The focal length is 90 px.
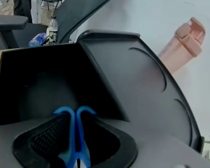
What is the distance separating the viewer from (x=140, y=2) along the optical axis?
348 mm

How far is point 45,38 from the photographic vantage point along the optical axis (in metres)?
0.494

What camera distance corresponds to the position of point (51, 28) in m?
0.439

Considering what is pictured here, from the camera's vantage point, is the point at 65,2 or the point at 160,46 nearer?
the point at 160,46

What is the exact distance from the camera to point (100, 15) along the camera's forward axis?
0.571 m

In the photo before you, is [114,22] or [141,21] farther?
[114,22]

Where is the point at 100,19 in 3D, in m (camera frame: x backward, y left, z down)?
(-0.597, 0.013, -0.487)

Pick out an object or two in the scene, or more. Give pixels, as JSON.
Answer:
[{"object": "scissors", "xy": [75, 142]}]

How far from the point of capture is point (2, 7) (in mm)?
893

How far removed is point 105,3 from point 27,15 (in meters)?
0.811

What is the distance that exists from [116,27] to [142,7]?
20.1 cm

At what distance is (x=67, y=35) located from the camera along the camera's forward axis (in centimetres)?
40.8

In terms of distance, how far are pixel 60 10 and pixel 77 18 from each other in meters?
0.285

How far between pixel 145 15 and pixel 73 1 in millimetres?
433

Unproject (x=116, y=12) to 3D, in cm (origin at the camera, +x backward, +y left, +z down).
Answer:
(-47.0, -9.9, -43.3)

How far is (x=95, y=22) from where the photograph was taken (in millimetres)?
638

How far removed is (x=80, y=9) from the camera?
370 millimetres

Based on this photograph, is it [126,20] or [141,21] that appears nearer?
[141,21]
